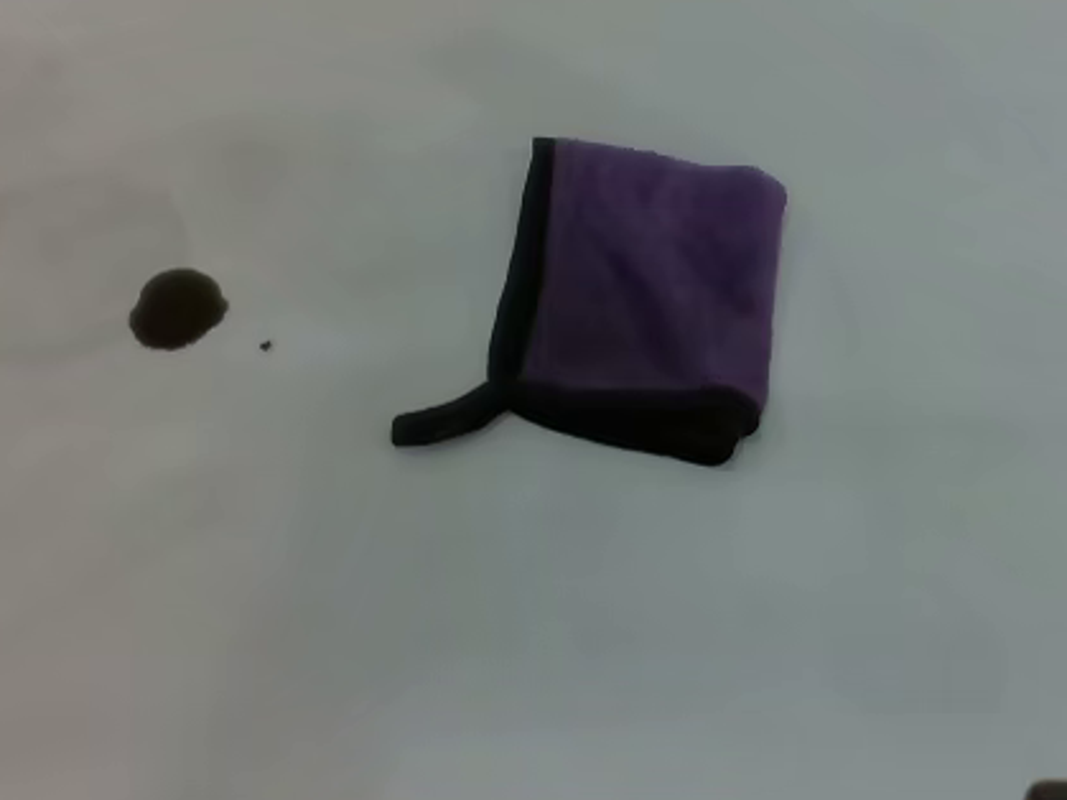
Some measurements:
To spot the stain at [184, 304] near the end of an edge-to-edge sweep of the photo, should the sweep begin at the right or left edge? -> right
If the photo were cut vertically halfway between the stain and the purple rag, would the stain be on the left or right piece? -> left
